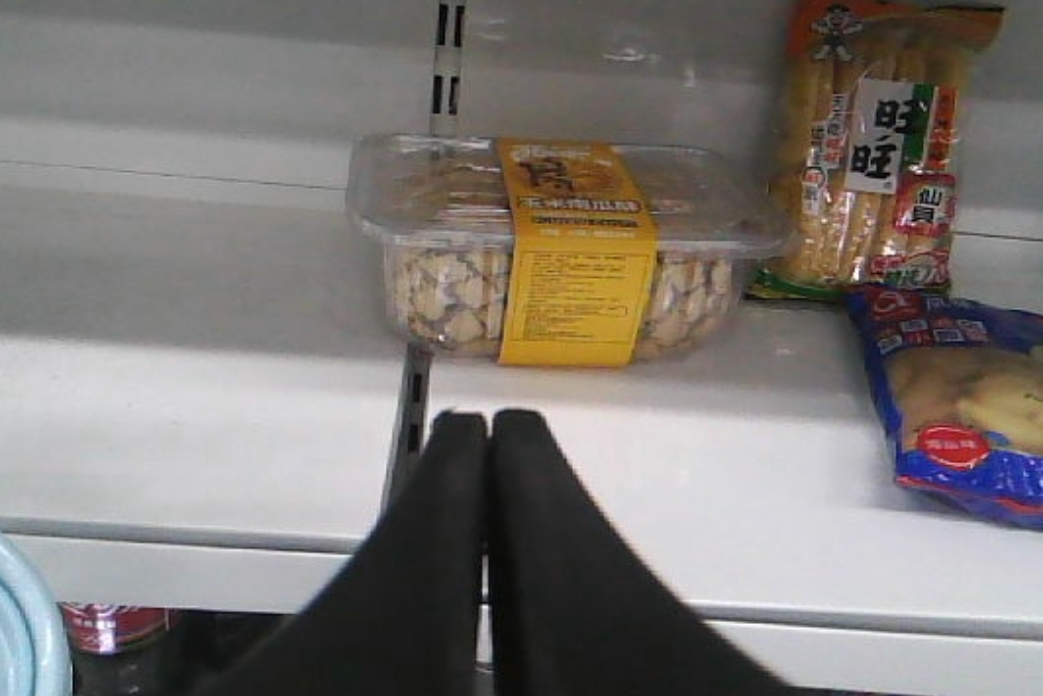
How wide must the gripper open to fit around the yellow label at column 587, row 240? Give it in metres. about 0.073 m
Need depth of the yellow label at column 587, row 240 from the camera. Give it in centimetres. about 49.0 cm
